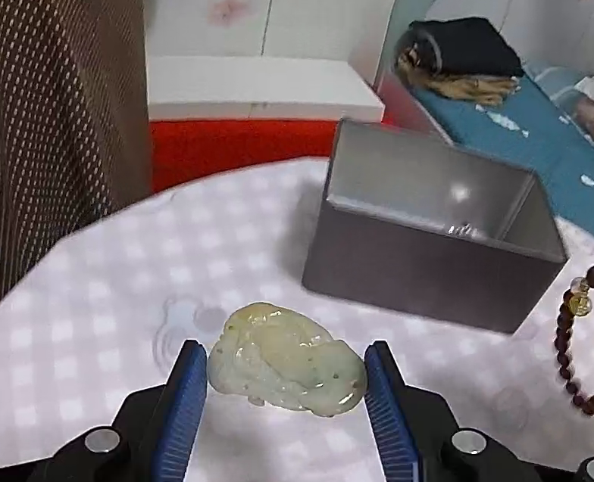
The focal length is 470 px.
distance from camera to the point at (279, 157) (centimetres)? Maybe 114.1 centimetres.
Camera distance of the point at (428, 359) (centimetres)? The depth is 24.9 centimetres.
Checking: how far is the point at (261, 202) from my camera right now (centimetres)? 32.2 centimetres.
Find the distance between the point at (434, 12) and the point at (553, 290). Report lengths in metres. I'd say 1.246 metres.
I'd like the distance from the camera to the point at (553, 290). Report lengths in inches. The camera is 12.0 inches from the point at (553, 290).
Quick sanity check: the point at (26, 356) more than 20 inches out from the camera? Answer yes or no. No.
